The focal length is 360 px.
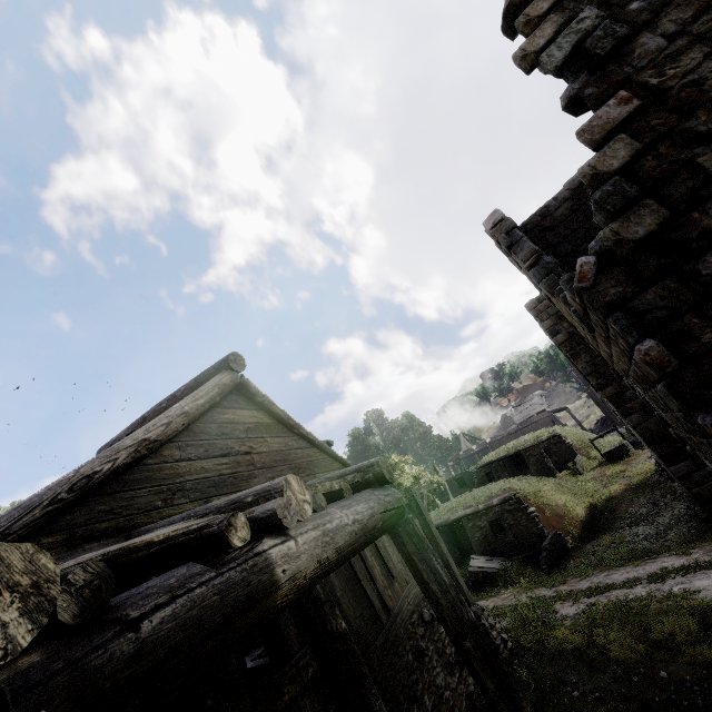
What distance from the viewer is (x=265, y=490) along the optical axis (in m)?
3.42

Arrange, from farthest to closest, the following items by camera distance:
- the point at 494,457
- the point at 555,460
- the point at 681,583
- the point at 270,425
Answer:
the point at 494,457
the point at 555,460
the point at 681,583
the point at 270,425

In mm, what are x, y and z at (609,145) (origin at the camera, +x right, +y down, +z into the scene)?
(2944, -2452, 4141)

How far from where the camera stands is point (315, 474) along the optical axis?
26.5 feet

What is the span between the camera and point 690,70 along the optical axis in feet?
12.6

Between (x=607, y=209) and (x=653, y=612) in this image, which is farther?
(x=653, y=612)

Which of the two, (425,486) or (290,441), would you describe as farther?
(425,486)

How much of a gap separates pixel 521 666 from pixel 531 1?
13.0 m

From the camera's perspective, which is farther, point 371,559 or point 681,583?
point 681,583

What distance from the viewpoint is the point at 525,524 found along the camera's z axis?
17594mm

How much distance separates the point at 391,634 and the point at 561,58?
9394 millimetres

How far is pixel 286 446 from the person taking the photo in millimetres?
7641

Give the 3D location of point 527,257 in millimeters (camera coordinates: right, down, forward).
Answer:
(3995, -2288, 8273)

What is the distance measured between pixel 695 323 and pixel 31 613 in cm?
535

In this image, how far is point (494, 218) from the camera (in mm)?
9078

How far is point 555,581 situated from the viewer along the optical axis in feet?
40.5

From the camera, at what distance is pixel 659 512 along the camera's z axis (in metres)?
16.4

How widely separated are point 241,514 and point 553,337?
16.4 metres

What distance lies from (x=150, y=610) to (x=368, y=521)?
2.58m

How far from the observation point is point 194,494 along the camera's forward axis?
5.21m

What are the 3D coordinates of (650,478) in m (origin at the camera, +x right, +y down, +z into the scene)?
(16.51, 6.90, 19.97)

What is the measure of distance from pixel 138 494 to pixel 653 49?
26.6 feet

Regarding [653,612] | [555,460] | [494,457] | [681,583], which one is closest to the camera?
[653,612]
